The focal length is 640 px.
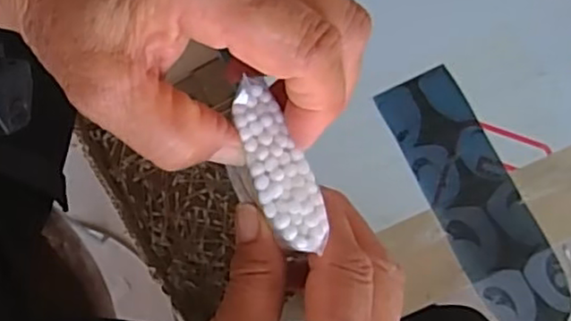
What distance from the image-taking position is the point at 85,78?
0.616 ft

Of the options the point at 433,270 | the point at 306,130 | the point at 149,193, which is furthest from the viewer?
the point at 149,193

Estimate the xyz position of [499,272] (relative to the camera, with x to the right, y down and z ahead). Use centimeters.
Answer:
(14.2, 7.5, 44.4)

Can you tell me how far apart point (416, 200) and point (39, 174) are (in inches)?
10.00

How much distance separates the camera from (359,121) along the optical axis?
1.527ft

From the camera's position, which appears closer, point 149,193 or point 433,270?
point 433,270

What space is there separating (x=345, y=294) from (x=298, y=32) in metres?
0.092

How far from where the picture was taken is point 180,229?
2.827ft

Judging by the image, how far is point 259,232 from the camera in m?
0.246

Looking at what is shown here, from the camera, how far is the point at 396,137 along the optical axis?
0.463 meters

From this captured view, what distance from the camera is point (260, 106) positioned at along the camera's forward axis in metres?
0.216

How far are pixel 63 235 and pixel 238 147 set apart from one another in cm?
28.8

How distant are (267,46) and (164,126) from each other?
4.1 centimetres

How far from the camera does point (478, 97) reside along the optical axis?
477 mm

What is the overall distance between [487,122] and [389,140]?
7.2 cm

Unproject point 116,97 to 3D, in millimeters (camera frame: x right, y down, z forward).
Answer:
(-51, -19, 189)

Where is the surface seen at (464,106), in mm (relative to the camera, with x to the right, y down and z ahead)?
(126, -38, 475)

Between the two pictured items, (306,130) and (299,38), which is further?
(306,130)

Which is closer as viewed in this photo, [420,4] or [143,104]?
[143,104]

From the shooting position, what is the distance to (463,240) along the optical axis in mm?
449

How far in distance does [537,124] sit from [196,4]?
360 millimetres

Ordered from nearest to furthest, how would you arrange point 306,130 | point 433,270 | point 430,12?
point 306,130 < point 433,270 < point 430,12

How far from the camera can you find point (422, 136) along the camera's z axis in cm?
46.6
